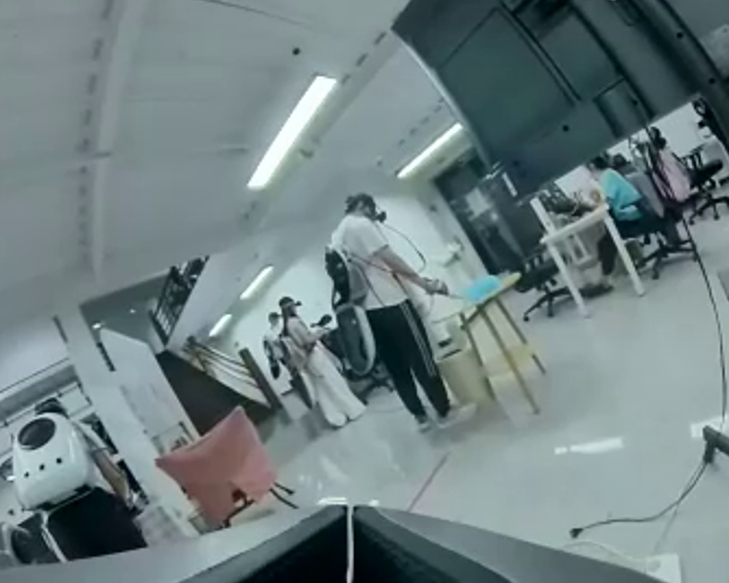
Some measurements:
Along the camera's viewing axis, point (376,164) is 4.92 m out.
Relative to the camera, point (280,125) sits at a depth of 2.37 m.
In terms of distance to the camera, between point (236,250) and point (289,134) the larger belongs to point (236,250).
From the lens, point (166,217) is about 3.00 m away.
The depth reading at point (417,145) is 4.65 m.
